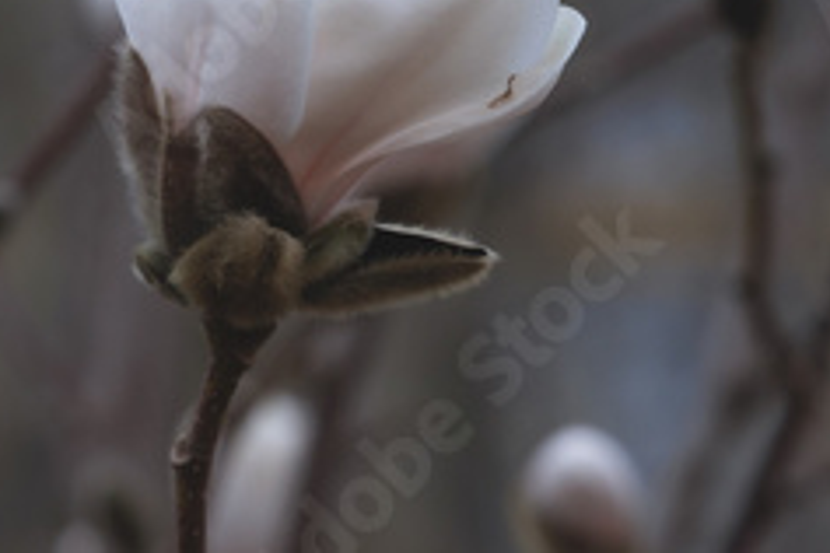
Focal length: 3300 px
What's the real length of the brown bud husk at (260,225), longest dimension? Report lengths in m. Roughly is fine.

0.04m

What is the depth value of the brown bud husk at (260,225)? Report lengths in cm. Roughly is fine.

36cm

